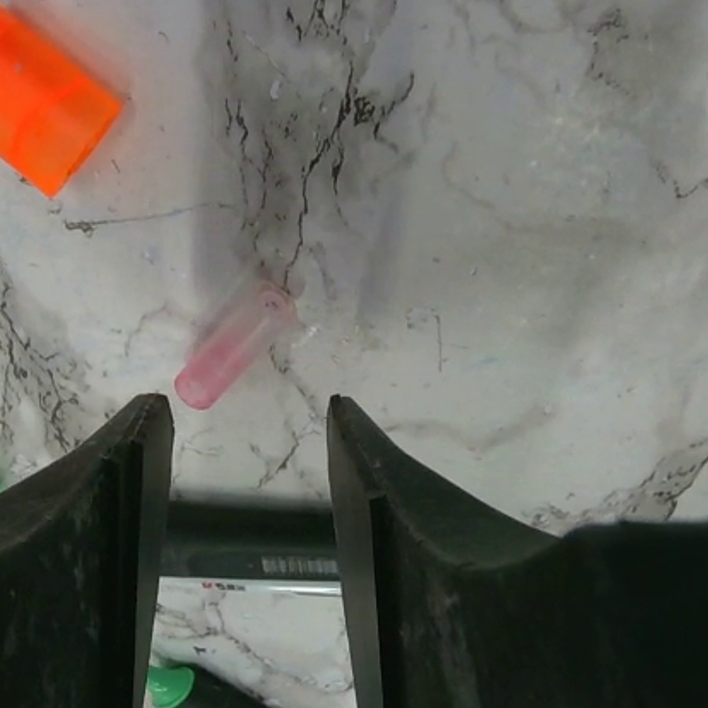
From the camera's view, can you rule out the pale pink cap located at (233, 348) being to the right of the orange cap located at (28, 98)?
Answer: no
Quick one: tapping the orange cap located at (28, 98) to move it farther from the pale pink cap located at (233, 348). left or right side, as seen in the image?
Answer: right
